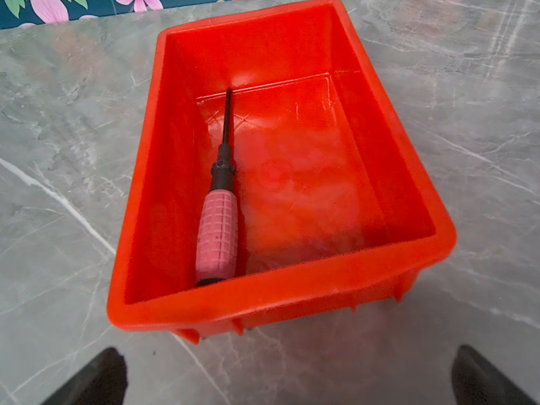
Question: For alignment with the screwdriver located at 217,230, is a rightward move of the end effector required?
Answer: no

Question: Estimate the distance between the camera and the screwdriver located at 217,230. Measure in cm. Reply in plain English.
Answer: It's 17.5cm away.

